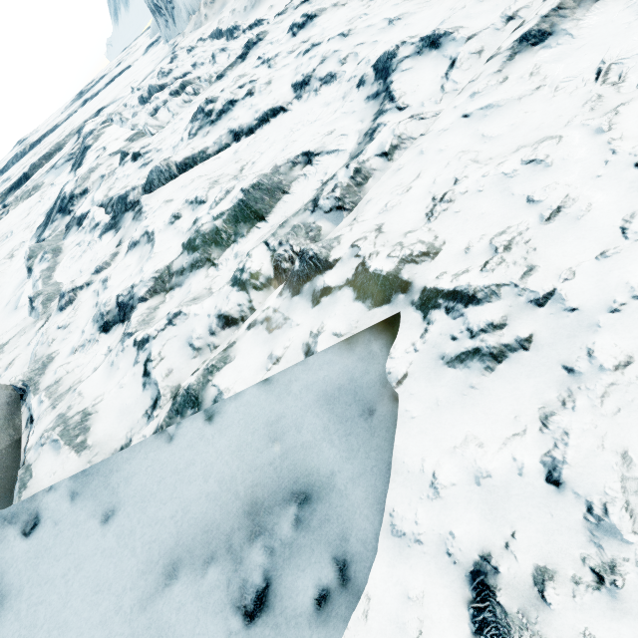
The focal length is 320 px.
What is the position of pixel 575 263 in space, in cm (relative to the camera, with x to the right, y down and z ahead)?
(117, -25, 145)

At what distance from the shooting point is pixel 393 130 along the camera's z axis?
2711 mm

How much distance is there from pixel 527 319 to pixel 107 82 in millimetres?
26998

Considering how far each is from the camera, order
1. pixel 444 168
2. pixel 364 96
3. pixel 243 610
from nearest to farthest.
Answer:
pixel 243 610 → pixel 444 168 → pixel 364 96

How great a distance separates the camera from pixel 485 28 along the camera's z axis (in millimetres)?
2936

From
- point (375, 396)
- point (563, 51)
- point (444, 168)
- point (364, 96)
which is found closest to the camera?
point (375, 396)

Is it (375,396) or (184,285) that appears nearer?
(375,396)

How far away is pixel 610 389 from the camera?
1185 mm

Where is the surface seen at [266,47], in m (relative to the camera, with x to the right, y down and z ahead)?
(-1.08, -5.59, 6.57)

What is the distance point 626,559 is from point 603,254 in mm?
1165

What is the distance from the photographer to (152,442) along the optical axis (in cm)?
155

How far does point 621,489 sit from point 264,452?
1310mm

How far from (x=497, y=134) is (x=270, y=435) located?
2.42m

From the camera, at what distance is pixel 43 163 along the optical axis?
13.3 metres

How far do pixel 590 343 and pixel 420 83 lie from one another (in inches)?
110

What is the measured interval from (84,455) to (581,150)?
384cm

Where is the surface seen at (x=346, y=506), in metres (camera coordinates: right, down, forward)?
(0.12, 0.79, 1.35)

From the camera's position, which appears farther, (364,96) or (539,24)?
(364,96)

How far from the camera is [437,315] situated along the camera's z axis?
1605 mm

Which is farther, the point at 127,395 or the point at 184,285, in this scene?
the point at 184,285

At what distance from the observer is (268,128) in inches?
171

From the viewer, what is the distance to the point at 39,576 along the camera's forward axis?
1328 millimetres

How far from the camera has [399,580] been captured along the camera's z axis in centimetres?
121
